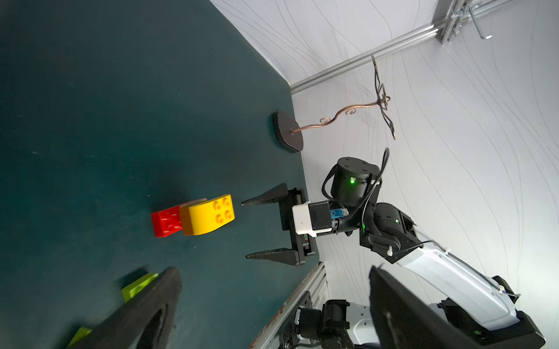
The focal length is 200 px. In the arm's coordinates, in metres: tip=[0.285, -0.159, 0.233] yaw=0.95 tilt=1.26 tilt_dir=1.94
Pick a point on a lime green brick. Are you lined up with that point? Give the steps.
Lime green brick: at (131, 288)
Where the gripper would land if it went straight down: (85, 275)
Gap right in the image ≈ 0.040 m
Gap up in the image ≈ -0.013 m
Image right, in the arm's axes = (cos(yaw), sin(yaw)) = (cos(0.95), sin(0.95)) = (0.582, 0.813)
Image up, in the arm's axes = (-sin(yaw), cos(yaw)) = (-0.813, 0.582)
Move = gap right × image right + gap up × image up = 0.040 × (0.582, 0.813) + (-0.013) × (-0.813, 0.582) = (0.034, 0.025) m
Goal = tip + move = (0.285, -0.159) + (0.034, 0.025) = (0.319, -0.134) m
Length of the move = √(0.034² + 0.025²) = 0.042 m
Lined up (within 0.02 m)? 0.042 ≥ 0.02, so no
